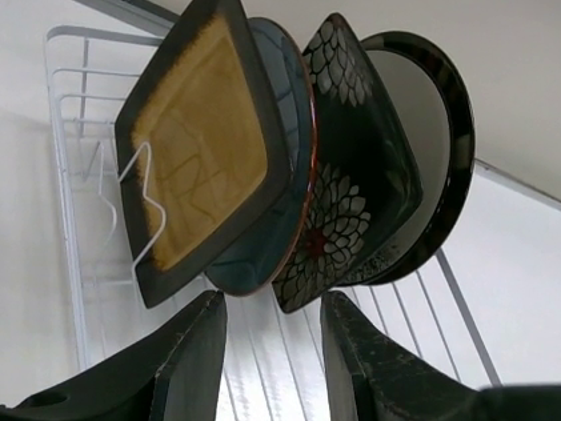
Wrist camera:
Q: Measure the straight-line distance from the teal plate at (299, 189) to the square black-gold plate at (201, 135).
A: The square black-gold plate at (201, 135) lies at a distance from the teal plate at (299, 189) of about 0.104 m.
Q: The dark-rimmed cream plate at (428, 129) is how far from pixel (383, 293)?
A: The direct distance between pixel (383, 293) and the dark-rimmed cream plate at (428, 129) works out to 0.206 m.
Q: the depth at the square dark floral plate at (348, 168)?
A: From where the picture was taken, the square dark floral plate at (348, 168) is about 0.414 m away.
